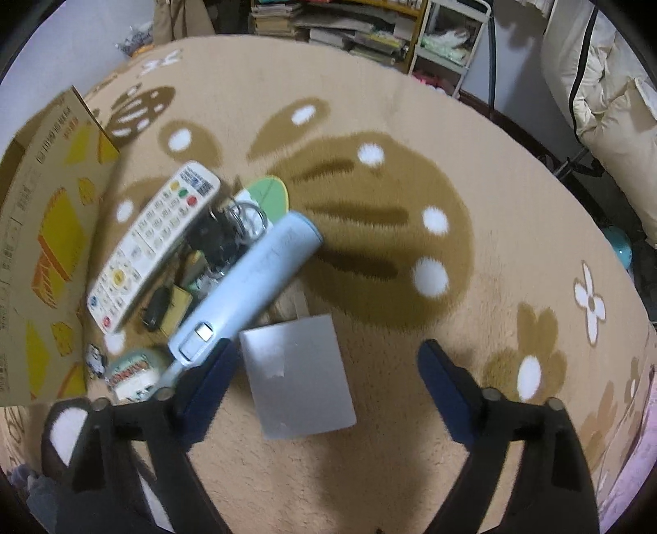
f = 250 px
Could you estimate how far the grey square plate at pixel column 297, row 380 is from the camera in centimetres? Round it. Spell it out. Twelve centimetres.
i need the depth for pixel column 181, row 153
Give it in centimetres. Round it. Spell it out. Eighteen centimetres.
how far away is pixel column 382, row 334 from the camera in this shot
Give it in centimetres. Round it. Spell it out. Fifteen centimetres.
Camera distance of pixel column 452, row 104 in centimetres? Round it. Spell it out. Twenty-four centimetres.
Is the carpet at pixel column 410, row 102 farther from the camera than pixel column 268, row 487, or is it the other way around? The carpet at pixel column 410, row 102.
